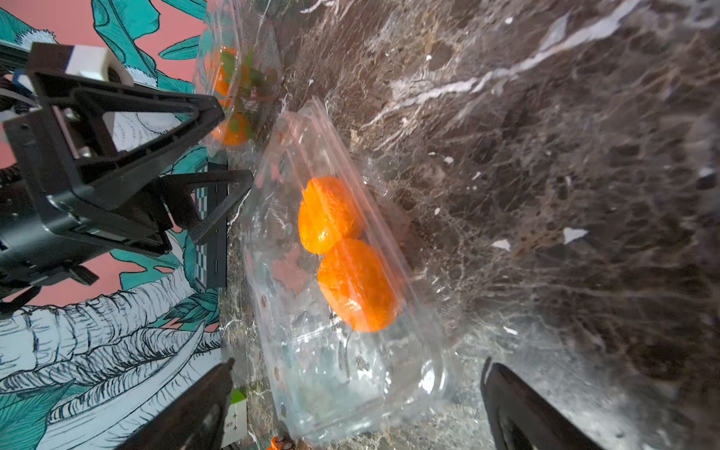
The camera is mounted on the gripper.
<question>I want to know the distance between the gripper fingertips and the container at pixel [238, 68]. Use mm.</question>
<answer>303 millimeters.</answer>
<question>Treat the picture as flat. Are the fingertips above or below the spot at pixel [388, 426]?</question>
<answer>Above.</answer>
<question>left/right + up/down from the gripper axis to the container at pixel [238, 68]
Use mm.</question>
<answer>Left 129 millimeters, then up 113 millimeters.</answer>
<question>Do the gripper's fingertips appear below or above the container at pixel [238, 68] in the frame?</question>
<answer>Below.</answer>
